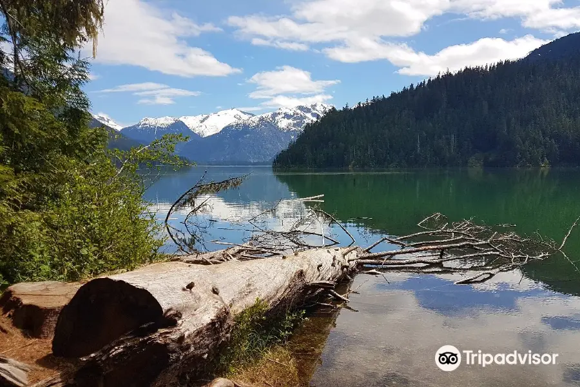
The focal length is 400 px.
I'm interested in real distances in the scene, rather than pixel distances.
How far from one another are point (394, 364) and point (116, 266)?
5.73 m

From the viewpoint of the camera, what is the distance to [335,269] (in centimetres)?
1081

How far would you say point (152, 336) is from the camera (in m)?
4.37

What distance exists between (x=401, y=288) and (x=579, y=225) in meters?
16.6

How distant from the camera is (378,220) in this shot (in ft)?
82.3

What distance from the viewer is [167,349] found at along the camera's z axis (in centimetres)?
441

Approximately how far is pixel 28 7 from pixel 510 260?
50.9 ft

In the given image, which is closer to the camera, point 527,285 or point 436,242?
point 527,285

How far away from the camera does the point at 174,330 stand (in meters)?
4.54

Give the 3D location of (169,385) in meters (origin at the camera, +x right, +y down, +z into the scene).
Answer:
(-1.38, 2.19, 4.61)

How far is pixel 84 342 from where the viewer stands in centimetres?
473

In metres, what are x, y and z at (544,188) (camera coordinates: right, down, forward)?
(33.07, -0.71, 52.41)

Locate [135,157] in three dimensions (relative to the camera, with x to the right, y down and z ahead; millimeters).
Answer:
(-4564, -1058, 11914)

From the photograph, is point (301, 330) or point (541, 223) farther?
point (541, 223)

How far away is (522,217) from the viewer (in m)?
26.2

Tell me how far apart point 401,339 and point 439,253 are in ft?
26.0

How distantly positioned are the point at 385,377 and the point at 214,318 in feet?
10.2

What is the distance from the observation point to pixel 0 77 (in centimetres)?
875

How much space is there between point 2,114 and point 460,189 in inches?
2053

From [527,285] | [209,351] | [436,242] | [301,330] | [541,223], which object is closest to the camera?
[209,351]

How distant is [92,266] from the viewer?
25.2 ft

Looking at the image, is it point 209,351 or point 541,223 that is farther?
point 541,223

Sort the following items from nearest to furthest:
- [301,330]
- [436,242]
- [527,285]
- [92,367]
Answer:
1. [92,367]
2. [301,330]
3. [527,285]
4. [436,242]
